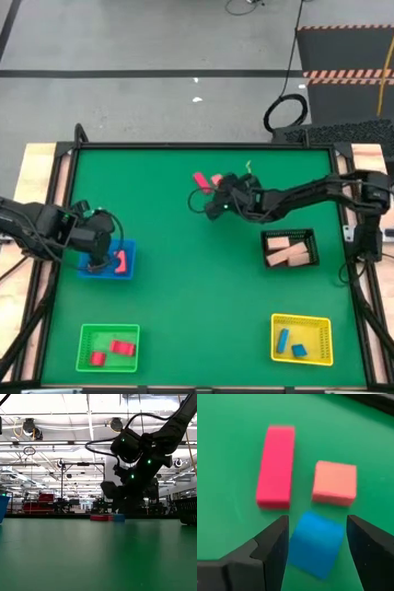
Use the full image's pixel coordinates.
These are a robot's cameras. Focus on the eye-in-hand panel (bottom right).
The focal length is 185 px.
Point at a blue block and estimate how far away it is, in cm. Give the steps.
Pixel: (314, 542)
Edges: (304, 570), (326, 518)
Span in pixels = sqrt((326 - 304)^2 + (570 - 518)^2) = 56 px
Physical span: about 3.7 cm
Depth = focal length * physical span / span in pixels = 185 * 3.7 / 56 = 12.2 cm
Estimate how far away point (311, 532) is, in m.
0.116
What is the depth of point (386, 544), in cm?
6.7
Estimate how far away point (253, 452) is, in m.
0.178
